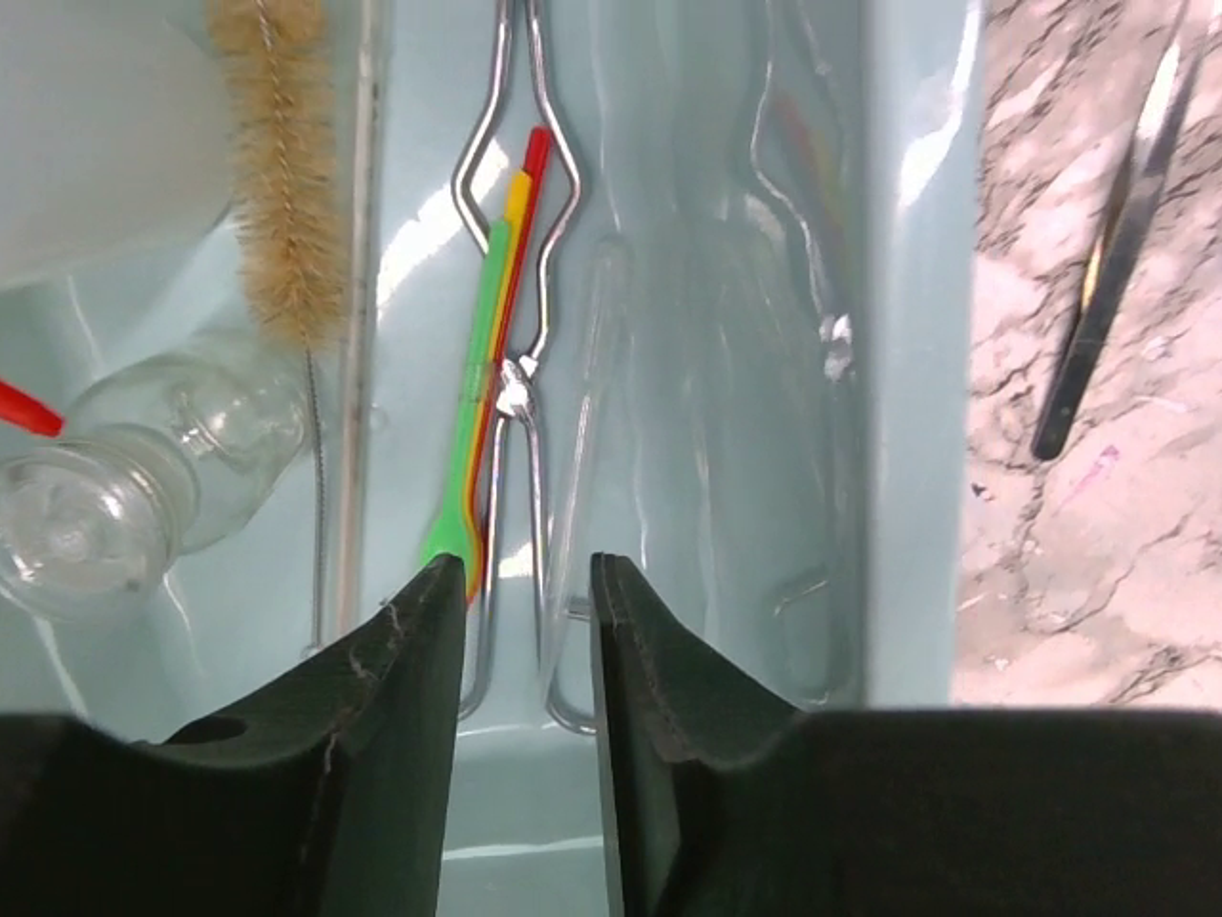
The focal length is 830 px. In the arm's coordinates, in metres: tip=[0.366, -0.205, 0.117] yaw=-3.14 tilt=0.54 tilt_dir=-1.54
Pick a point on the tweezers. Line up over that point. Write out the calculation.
Tweezers: pixel (1140, 172)
Spot straight below the gripper: (549, 426)
Error right in the image ≈ 0.156 m
Error up in the image ≈ 0.071 m
Image right, in the arm's axes = (cos(yaw), sin(yaw)) = (cos(-3.14), sin(-3.14)) = (-1.000, -0.002)
Image up, in the arm's axes = (-sin(yaw), cos(yaw)) = (0.002, -1.000)
Move = error right × image right + error up × image up = 0.156 × (-1.000, -0.002) + 0.071 × (0.002, -1.000) = (-0.156, -0.071) m
Target = tip + move = (0.366, -0.205) + (-0.156, -0.071) = (0.210, -0.276) m
Length of the move = √((-0.156)² + (-0.071)²) = 0.171 m
Lined up to begin with (within 0.02 m)? 0.171 ≥ 0.02, so no
